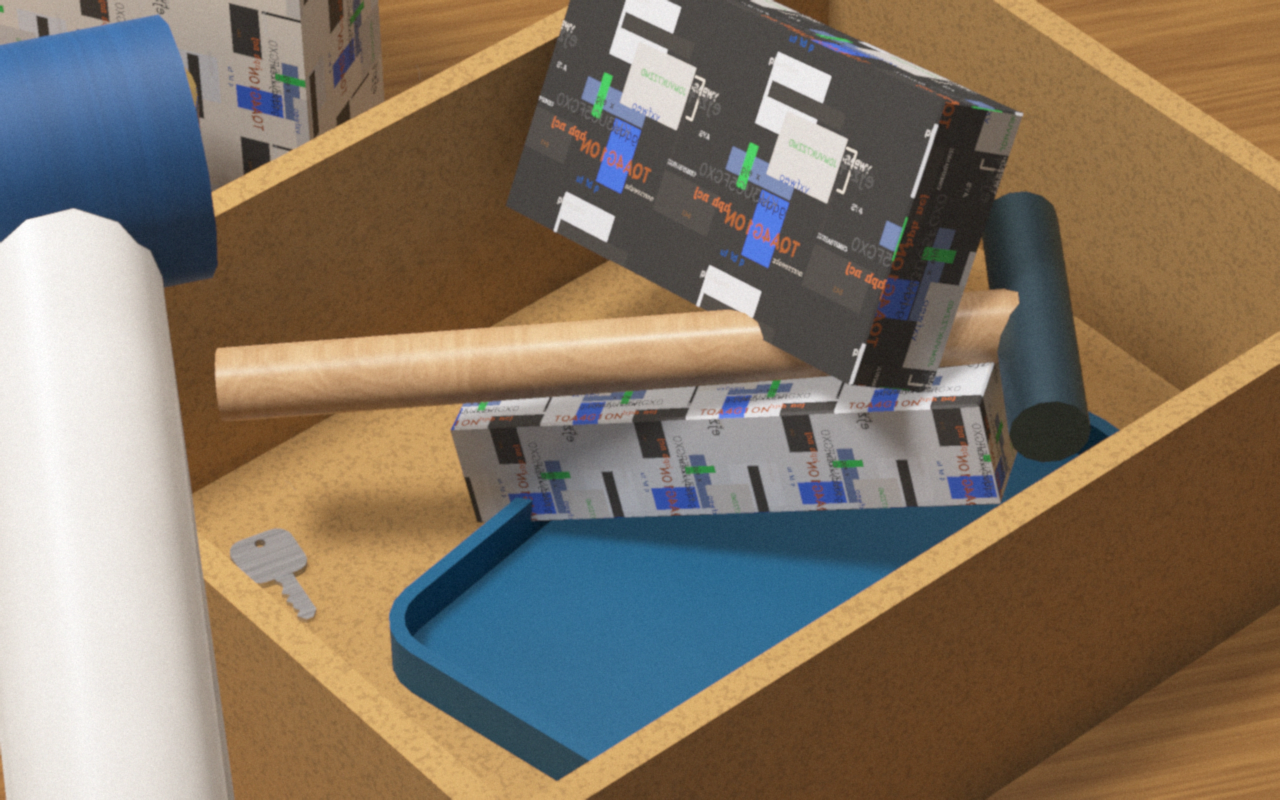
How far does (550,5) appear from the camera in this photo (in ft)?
6.175

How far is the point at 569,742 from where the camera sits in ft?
5.089

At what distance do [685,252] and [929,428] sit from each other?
10.5 centimetres

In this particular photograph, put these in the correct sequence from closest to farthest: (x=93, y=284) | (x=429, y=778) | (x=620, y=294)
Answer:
(x=93, y=284) < (x=429, y=778) < (x=620, y=294)

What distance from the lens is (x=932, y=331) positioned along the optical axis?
156.7 cm

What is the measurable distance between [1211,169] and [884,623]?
25.6 centimetres

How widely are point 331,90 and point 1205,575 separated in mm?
373

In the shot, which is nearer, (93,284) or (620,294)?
(93,284)

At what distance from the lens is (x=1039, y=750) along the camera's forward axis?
5.145 feet

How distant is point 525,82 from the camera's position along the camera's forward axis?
1674 mm

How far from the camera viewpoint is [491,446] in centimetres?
162.8

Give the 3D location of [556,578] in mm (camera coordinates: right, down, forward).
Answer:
(-29, 62, 1632)

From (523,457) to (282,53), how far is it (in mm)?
178

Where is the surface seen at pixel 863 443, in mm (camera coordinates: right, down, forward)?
(75, 15, 1587)

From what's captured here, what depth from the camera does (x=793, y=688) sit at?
1.445 metres

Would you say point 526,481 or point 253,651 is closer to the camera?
point 253,651

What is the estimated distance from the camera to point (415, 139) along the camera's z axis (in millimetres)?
1650
